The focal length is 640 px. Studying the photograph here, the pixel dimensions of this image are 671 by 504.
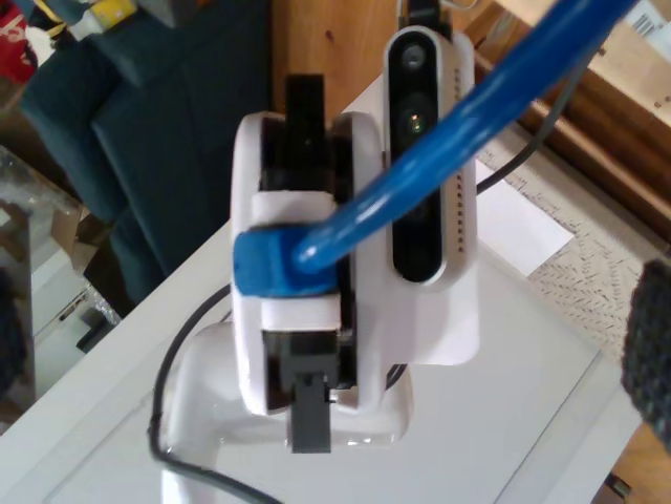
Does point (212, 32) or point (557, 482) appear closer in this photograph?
point (557, 482)

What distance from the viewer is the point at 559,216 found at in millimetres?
1316

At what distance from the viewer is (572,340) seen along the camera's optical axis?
1576 millimetres

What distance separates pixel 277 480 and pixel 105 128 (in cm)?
111.1

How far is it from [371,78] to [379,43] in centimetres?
17.4

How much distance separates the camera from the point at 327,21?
2002 millimetres

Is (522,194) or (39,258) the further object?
(39,258)

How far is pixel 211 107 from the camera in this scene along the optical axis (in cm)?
227.3

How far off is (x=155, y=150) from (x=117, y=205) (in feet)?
0.990

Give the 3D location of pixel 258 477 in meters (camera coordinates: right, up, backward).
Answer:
(-0.181, -0.487, -1.376)

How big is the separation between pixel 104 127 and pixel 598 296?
1398 mm

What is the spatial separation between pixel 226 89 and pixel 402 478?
147.7 centimetres

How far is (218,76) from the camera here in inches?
85.40

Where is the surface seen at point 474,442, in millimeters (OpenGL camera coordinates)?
(301, -442, -1471)

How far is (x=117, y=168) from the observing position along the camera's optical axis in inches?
81.33

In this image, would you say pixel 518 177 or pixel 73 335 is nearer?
pixel 518 177

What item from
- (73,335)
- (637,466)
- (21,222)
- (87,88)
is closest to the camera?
(87,88)

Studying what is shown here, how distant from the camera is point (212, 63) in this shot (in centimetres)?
208.5

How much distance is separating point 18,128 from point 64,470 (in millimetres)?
2406

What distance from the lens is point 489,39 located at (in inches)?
60.96

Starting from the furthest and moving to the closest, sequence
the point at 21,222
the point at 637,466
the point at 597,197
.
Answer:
1. the point at 21,222
2. the point at 637,466
3. the point at 597,197

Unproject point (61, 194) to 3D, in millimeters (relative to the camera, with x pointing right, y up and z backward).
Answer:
(-1582, 307, -3613)

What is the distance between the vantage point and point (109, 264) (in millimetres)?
4293
